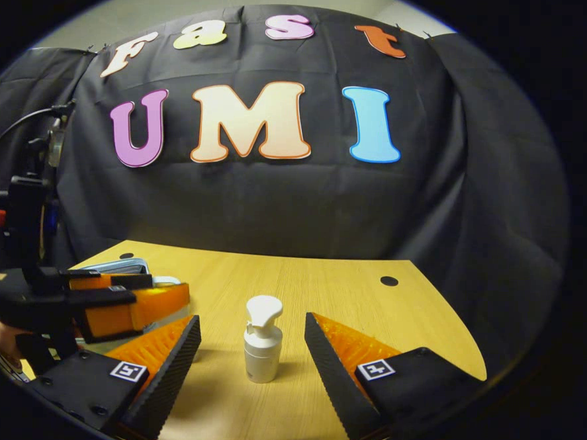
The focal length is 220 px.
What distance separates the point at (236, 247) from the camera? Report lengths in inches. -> 26.6 inches
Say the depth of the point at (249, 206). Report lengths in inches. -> 24.9 inches
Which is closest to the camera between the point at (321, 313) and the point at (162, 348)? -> The point at (162, 348)
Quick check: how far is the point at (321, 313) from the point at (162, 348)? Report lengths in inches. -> 15.2 inches
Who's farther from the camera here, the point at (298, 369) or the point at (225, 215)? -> The point at (225, 215)
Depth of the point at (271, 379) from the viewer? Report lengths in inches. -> 9.1 inches
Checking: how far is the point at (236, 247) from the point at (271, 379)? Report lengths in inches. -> 19.9 inches
